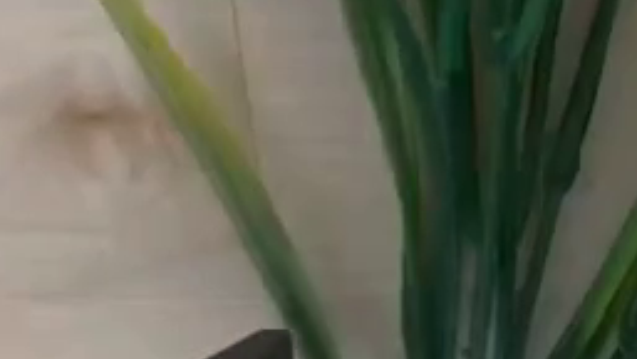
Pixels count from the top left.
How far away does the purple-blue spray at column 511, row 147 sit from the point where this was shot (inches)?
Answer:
Estimated at 3.8 inches.
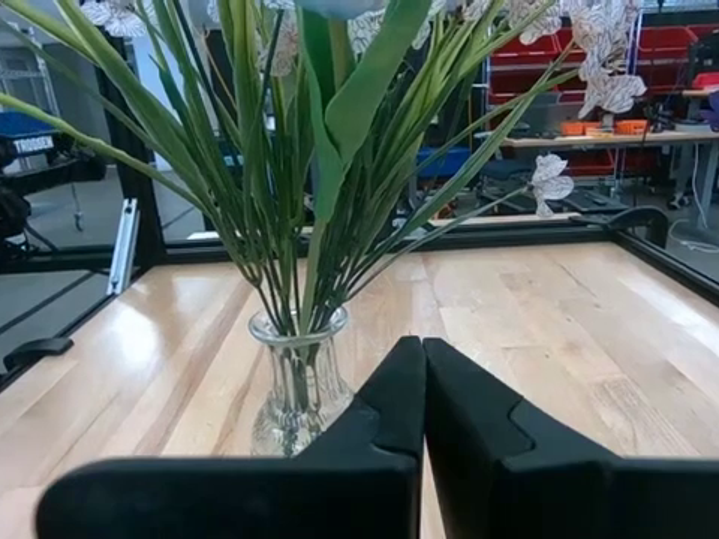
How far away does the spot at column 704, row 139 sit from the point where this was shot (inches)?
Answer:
Estimated at 106.9 inches.
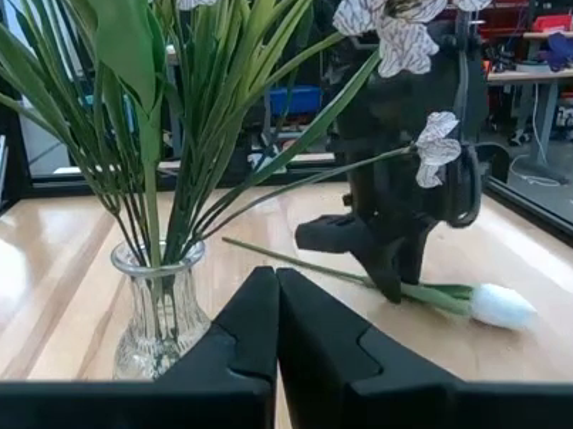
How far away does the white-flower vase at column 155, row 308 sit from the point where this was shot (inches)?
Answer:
Estimated at 9.5 inches.
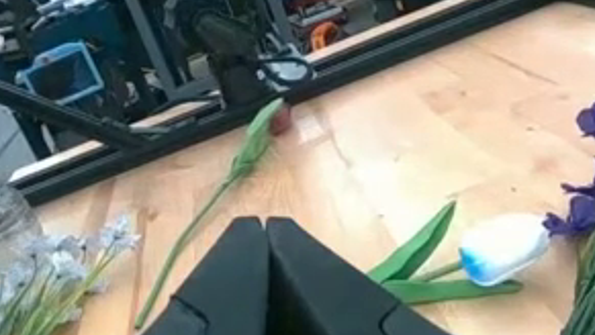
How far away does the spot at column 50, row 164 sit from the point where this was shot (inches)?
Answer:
Estimated at 31.9 inches.
